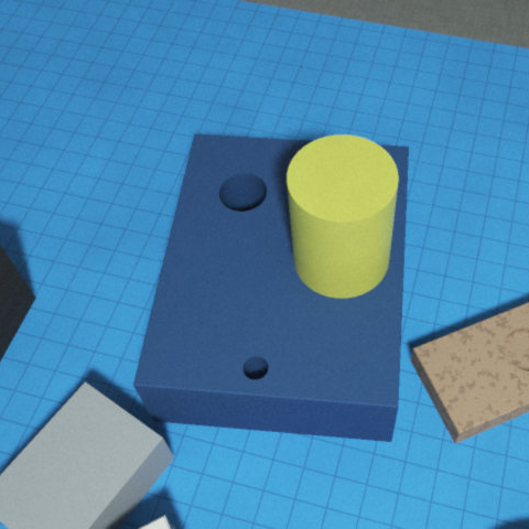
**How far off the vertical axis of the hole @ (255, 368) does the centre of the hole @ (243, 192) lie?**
9.6 centimeters

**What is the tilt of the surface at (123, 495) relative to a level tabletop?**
89 degrees

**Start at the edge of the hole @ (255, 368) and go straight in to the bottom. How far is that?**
1.4 centimeters

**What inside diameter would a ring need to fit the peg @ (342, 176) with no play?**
4.5 centimeters

